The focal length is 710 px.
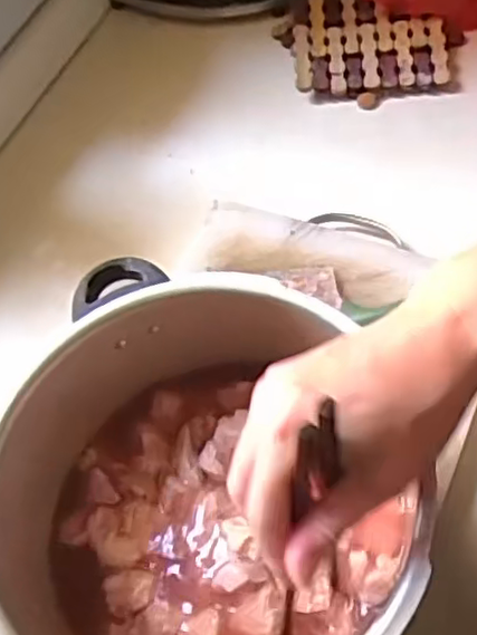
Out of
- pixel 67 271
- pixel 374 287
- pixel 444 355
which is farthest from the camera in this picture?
pixel 67 271

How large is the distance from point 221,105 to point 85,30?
183mm

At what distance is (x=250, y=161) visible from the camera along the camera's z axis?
28.37 inches

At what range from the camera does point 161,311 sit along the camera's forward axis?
42.5 centimetres

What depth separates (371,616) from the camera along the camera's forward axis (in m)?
0.399

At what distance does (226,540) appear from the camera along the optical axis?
0.420m

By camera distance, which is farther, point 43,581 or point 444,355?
point 43,581

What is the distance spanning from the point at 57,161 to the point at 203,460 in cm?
45.6

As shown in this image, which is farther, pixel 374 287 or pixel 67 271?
pixel 67 271

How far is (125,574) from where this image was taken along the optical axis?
42.5cm

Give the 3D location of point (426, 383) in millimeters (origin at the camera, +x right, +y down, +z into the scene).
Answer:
(77, 27, 286)

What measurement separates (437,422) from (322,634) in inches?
7.51

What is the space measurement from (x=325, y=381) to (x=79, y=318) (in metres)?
0.190

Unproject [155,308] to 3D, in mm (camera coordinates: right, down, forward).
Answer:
(-47, -4, 422)

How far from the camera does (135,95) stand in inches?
32.20

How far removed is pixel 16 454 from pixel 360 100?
495mm

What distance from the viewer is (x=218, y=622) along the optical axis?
1.315 ft

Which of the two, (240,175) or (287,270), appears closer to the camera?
(287,270)

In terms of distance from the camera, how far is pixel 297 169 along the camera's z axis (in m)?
0.725

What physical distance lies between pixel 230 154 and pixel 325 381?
18.32 inches

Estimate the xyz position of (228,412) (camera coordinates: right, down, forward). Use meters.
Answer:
(-0.006, 0.065, 0.481)

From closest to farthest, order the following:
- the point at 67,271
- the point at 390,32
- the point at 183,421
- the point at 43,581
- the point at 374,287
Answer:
1. the point at 43,581
2. the point at 183,421
3. the point at 374,287
4. the point at 67,271
5. the point at 390,32

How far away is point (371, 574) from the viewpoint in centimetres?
40.2
